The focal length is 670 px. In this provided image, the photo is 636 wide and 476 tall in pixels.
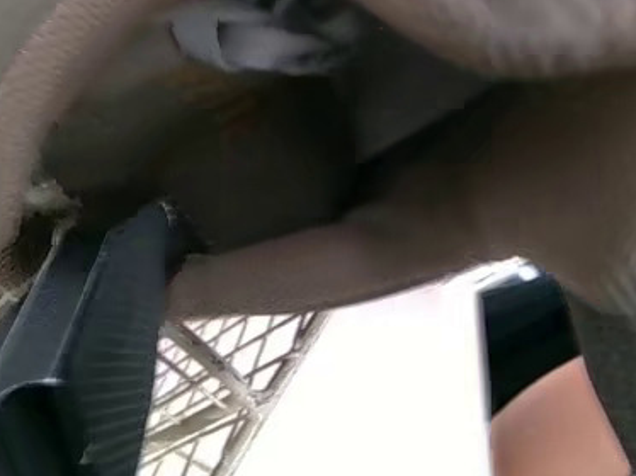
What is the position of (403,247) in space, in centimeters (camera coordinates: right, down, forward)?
(1.2, 0.1, 9.4)

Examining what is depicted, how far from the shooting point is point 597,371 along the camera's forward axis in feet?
0.267

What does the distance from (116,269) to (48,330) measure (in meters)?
0.012

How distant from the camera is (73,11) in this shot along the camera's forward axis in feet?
0.197

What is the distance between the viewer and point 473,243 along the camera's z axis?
86 mm

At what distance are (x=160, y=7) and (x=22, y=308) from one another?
0.034 metres

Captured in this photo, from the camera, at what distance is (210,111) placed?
0.098 m

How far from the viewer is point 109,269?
7.2 centimetres

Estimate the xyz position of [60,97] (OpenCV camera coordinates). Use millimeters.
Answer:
(-27, -15, 67)

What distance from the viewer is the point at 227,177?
0.347ft

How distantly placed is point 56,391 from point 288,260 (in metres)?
0.046

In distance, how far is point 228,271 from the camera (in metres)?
0.096

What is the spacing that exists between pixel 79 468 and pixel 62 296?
0.055ft

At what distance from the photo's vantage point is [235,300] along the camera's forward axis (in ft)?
0.313

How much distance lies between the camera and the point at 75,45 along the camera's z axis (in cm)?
6.2

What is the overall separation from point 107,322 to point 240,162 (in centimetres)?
4.1

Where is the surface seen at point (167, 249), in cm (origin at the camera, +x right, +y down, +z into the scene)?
(-2.1, 0.1, 9.4)
